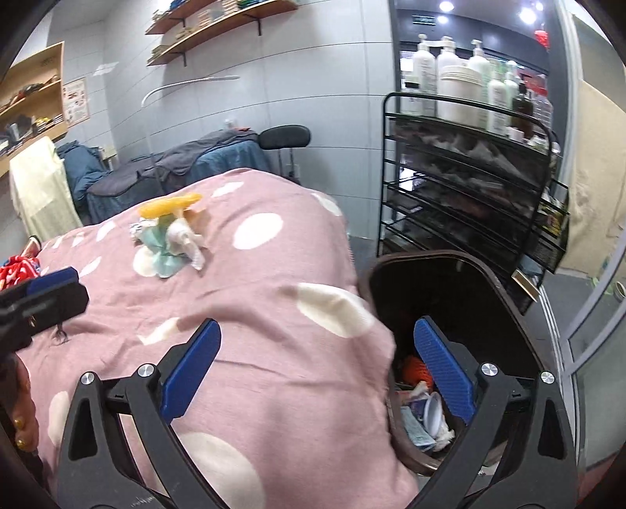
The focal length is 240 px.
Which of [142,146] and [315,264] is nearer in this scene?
[315,264]

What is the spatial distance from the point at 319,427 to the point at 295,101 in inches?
55.50

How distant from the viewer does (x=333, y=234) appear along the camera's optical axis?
35.1cm

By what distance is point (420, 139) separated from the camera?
549 mm

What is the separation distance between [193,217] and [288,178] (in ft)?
3.556

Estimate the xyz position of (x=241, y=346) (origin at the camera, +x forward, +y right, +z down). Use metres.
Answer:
(0.164, -0.056, 0.069)

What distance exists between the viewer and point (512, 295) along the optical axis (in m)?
0.449

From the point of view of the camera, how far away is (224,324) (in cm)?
18.5

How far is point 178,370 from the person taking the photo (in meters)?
0.069

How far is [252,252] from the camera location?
0.910ft

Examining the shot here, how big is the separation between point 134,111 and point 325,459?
9.119ft

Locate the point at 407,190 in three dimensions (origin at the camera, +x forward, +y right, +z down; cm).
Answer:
(67.2, 27.0, -19.0)

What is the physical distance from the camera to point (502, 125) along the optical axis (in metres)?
0.389

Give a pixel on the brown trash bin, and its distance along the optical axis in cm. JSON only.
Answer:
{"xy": [466, 303], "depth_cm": 34.0}

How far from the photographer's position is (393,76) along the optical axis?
2.940 ft

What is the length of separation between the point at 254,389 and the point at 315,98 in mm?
1341

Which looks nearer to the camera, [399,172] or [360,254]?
[399,172]

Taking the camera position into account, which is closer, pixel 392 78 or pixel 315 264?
pixel 315 264
